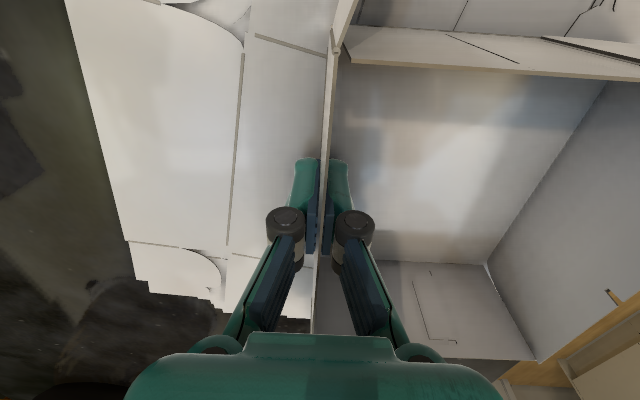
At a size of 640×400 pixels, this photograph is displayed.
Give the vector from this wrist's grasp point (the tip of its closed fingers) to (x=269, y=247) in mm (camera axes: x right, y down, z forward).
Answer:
(-19, 21, -37)

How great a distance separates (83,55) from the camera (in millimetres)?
114

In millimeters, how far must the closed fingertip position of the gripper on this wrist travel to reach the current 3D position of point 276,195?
38

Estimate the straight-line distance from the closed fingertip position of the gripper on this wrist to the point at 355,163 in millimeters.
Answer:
27

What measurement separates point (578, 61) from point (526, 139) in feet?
0.249

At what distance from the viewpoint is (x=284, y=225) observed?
3.86 inches

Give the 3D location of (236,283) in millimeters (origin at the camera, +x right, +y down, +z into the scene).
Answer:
(-66, 66, 215)

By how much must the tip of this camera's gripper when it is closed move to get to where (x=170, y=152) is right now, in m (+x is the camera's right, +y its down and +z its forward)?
(-0.079, -0.022, 0.008)

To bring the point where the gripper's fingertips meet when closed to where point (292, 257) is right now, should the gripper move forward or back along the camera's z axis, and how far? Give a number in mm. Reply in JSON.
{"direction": "back", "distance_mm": 38}

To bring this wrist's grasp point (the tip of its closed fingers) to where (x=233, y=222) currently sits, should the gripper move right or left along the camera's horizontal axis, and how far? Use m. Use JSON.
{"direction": "left", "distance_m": 0.056}

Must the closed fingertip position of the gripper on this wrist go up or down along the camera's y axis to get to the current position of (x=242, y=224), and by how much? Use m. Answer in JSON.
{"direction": "down", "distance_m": 0.019}

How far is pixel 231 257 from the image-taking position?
0.199 m

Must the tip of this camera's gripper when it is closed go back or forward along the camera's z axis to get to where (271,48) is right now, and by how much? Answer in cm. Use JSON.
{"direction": "back", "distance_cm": 2.1}

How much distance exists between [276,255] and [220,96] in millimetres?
83

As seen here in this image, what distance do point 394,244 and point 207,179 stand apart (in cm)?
12.6

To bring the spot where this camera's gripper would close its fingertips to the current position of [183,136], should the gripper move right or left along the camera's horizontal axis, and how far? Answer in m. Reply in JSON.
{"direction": "left", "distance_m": 0.070}

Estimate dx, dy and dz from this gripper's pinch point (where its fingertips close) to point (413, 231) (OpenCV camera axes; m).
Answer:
(0.061, 0.024, 0.042)

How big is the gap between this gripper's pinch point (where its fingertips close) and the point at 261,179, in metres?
0.040

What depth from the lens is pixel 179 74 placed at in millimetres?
120

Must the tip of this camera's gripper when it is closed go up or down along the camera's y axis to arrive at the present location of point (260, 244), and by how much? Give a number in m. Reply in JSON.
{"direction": "down", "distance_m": 0.034}
